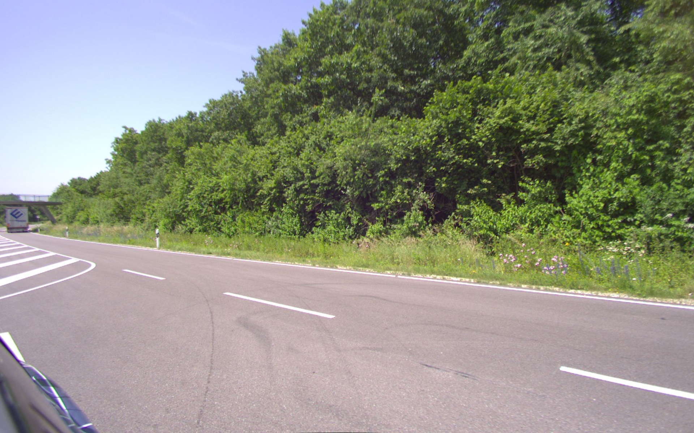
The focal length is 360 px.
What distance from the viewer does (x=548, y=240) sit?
31.5ft

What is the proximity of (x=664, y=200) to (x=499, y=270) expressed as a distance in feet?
16.1

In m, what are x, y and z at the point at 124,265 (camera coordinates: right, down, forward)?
(-7.79, 1.75, 12.91)

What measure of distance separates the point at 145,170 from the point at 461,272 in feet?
165

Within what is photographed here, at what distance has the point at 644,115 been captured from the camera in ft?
30.7

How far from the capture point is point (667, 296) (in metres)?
6.79

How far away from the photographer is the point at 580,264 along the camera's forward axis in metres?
8.87

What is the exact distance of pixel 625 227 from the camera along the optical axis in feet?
33.0

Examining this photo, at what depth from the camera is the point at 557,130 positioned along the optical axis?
1230 centimetres

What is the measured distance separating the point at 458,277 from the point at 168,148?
60966 mm

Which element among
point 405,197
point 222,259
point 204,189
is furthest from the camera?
point 204,189

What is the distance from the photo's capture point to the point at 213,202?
24.8 meters

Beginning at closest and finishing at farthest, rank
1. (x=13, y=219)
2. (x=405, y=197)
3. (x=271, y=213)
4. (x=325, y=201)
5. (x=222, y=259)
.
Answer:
1. (x=222, y=259)
2. (x=405, y=197)
3. (x=325, y=201)
4. (x=271, y=213)
5. (x=13, y=219)

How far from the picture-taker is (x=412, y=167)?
1498 cm

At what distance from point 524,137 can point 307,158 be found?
34.2ft

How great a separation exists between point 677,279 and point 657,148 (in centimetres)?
398

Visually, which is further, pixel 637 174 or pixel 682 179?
pixel 637 174

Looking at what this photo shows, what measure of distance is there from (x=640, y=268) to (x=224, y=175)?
21733 mm

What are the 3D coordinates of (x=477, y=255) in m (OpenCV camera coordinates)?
(4.16, 1.19, 11.02)

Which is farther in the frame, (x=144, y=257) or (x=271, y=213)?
(x=271, y=213)

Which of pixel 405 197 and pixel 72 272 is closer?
pixel 72 272

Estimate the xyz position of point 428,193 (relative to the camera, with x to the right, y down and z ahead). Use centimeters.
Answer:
(359, -87, 1491)

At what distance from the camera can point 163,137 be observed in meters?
60.4
